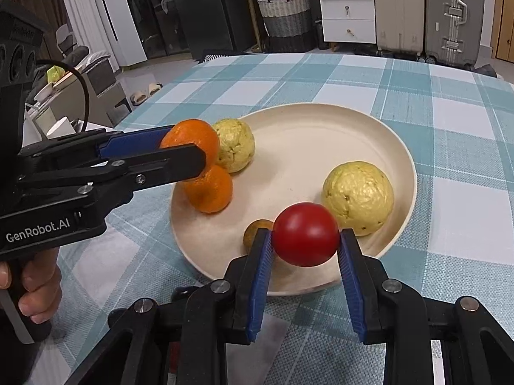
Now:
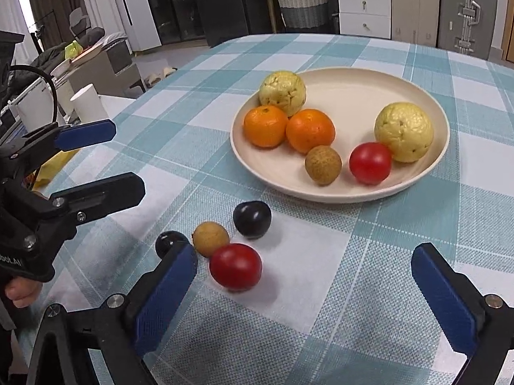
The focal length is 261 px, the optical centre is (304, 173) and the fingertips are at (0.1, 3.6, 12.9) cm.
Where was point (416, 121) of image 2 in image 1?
[365, 194]
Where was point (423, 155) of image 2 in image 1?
[379, 228]
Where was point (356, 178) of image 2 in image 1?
[290, 264]
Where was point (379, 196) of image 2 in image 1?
[319, 289]
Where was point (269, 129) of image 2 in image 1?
[209, 193]
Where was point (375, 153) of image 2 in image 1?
[315, 230]
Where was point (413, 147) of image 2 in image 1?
[362, 225]
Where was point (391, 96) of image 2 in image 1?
[352, 138]
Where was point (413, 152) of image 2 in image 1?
[363, 229]
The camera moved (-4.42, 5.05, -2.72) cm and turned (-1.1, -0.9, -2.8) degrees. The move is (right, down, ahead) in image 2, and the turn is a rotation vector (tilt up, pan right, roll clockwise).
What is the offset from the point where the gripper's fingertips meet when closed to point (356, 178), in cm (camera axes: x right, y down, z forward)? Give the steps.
In image 1: (290, 264)
Lens distortion: small
Corrected for the turn = (290, 264) rotated by (1.1, 0.9, 2.8) degrees = (290, 258)
Shift in y = 258 - 178 = 80 px
Pixels from centre = 258 - 173 = 85 px
Depth = (focal length * move down - pixels from centre * move ahead) / shift = (261 * 5.05 - 85 * (-2.72)) / 80 = (1318.05 - (-231.2)) / 80 = 1549.25 / 80 = 19.4 cm
Right of the camera = (x - centre x) * depth / focal length = (356 - 304) * 19.4 / 261 = 3.9 cm
Down from the camera = (y - centre y) * depth / focal length = (178 - 173) * 19.4 / 261 = 0.4 cm
Offset = (right, down, depth) - fingertips = (3.9, 0.4, 19.4) - (0.1, 3.6, 12.9) = (3.8, -3.2, 6.5) cm
Between the fingers? no
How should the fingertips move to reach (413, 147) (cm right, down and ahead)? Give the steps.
In image 1: (362, 225)
Lens distortion: small
Corrected for the turn = (362, 225) rotated by (1.1, 0.9, 2.8) degrees = (364, 223)
Shift in y = 223 - 147 = 76 px
Pixels from centre = 223 - 173 = 50 px
Depth = (focal length * move down - pixels from centre * move ahead) / shift = (261 * 5.05 - 50 * (-2.72)) / 76 = (1318.05 - (-136)) / 76 = 1454.05 / 76 = 19.1 cm
Right of the camera ≈ 8.5 cm
Down from the camera ≈ -2.0 cm
Offset = (right, down, depth) - fingertips = (8.5, -2.0, 19.1) - (0.1, 3.6, 12.9) = (8.4, -5.6, 6.2) cm
Between the fingers? no
